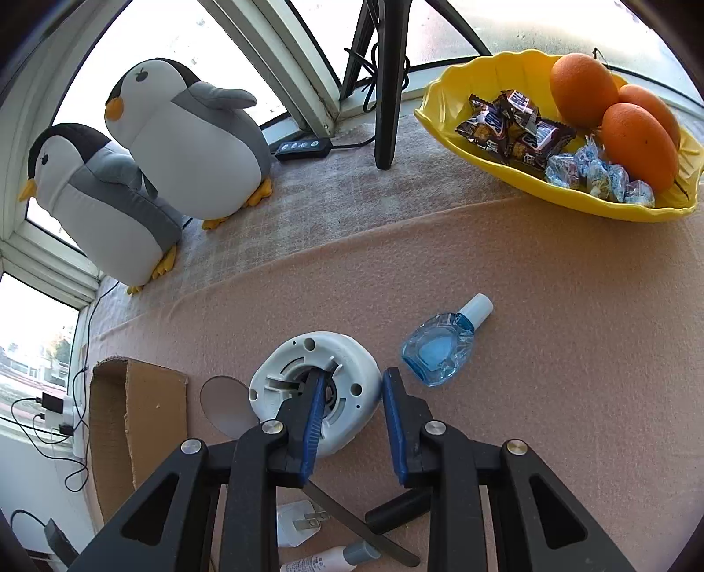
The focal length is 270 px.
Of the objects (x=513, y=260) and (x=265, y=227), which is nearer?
(x=513, y=260)

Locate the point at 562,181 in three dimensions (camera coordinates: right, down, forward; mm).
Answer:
(138, -82, 126)

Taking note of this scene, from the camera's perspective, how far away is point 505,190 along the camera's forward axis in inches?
6.28

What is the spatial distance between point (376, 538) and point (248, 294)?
0.662 feet

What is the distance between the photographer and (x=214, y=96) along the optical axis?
0.16 m

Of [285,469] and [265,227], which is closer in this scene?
[285,469]

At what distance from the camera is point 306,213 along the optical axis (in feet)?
0.74

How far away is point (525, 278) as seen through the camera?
0.447 ft

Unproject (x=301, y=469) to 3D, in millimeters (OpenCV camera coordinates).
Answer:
(-14, 43, 61)

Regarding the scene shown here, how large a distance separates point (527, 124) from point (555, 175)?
4.4 centimetres

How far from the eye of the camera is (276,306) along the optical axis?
0.20 metres

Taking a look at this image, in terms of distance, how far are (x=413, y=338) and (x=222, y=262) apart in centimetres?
20.7

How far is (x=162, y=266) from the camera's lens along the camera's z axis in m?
0.30

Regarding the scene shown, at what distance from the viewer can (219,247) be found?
262mm

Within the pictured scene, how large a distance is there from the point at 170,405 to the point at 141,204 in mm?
237

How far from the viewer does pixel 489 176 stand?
6.64 inches

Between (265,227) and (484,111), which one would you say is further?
(265,227)
